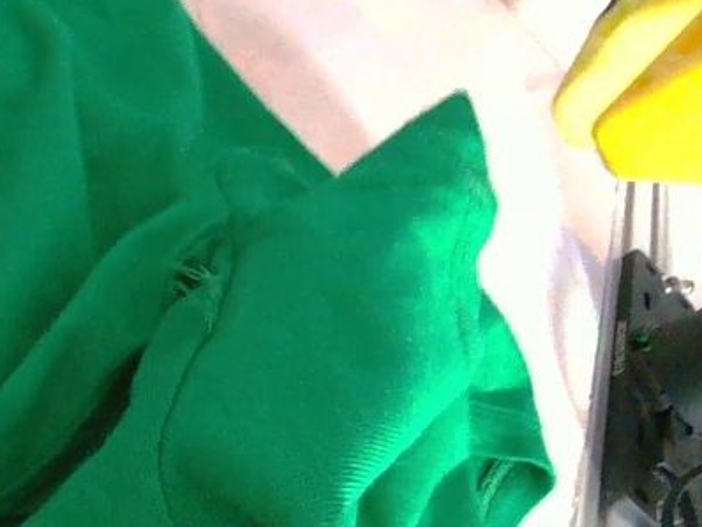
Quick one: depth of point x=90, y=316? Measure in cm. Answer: 13.9 cm
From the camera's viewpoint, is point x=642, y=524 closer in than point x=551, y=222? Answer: yes
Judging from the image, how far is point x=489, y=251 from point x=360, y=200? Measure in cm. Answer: 25.6 cm
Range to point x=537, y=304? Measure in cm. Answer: 37.6 cm
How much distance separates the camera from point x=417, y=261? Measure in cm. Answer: 11.5 cm
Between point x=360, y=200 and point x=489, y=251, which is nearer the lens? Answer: point x=360, y=200
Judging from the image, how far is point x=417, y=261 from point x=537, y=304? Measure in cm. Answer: 27.6 cm
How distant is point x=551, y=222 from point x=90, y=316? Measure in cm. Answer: 34.2 cm
